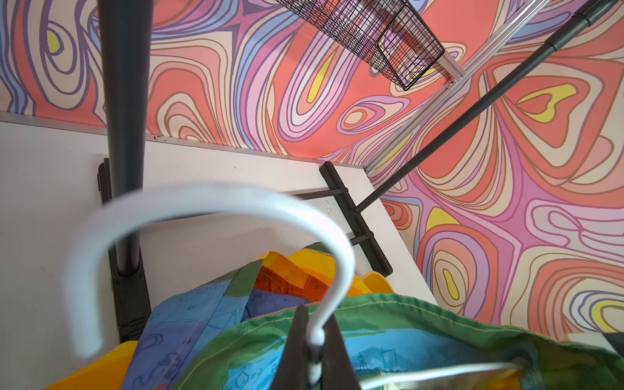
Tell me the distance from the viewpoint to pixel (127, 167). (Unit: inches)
6.6
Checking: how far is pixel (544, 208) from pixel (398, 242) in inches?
15.6
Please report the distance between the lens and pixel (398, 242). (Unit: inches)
31.9
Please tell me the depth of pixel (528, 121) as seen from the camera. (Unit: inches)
24.6
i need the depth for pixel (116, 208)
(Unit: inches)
2.3
